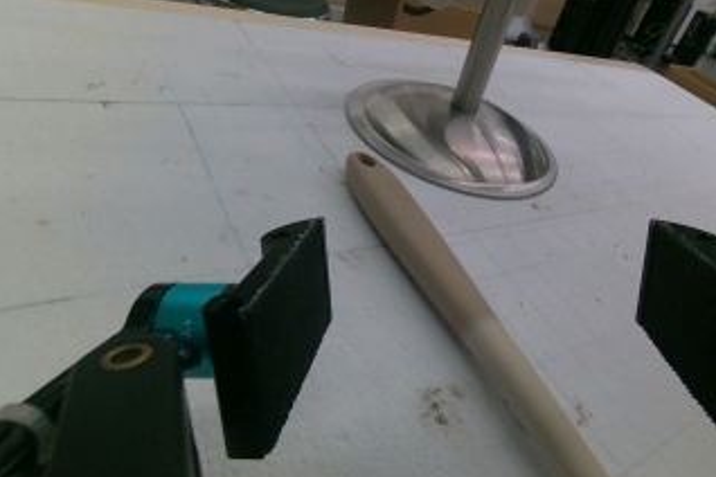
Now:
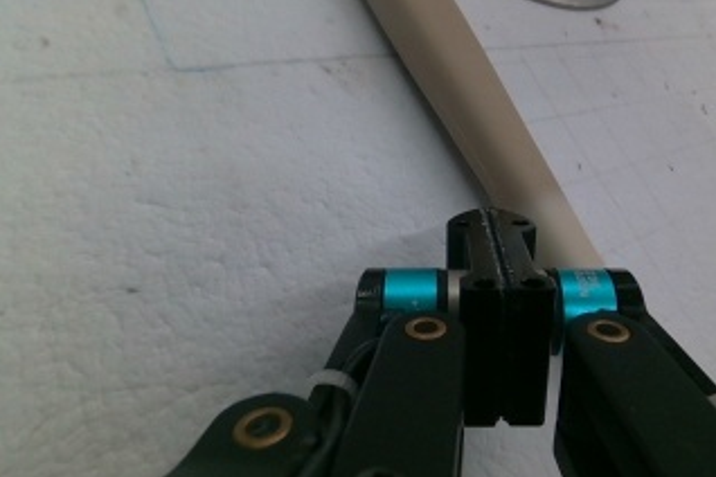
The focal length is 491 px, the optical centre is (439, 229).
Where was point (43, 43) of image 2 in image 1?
[182, 260]
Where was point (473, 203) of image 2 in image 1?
[441, 331]
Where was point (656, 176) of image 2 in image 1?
[584, 307]
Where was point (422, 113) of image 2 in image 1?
[405, 279]
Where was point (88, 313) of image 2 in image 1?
[207, 404]
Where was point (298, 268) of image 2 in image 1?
[326, 377]
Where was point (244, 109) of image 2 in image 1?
hidden
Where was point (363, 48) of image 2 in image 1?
[365, 243]
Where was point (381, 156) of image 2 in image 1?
[378, 307]
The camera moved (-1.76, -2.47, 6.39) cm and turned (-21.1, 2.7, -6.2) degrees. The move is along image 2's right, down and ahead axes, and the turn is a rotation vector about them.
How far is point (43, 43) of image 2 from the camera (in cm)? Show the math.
Match in image 1: (182, 260)
Lens distortion: small
Without the rotation = (182, 260) rotated by (21.1, -2.7, 6.2) degrees = (144, 40)
Disparity in x = 144 - 43 = 101 px
Pixels from centre = 144 - 439 = -295 px
Depth = (focal length * move right - pixels from centre * move ahead) / disparity = (491 * (-1.76) - (-295) * 6.39) / 101 = (-864.16 - (-1885.05)) / 101 = 1020.89 / 101 = 10.1 cm
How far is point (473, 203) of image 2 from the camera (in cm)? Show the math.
Match in image 1: (441, 331)
Lens distortion: small
Without the rotation = (441, 331) rotated by (21.1, -2.7, 6.2) degrees = (417, 147)
Disparity in x = 417 - 473 = -56 px
Pixels from centre = 417 - 439 = -22 px
Depth = (focal length * move right - pixels from centre * move ahead) / disparity = (491 * (-1.76) - (-22) * 6.39) / (-56) = (-864.16 - (-140.58)) / (-56) = -723.58 / (-56) = 12.9 cm
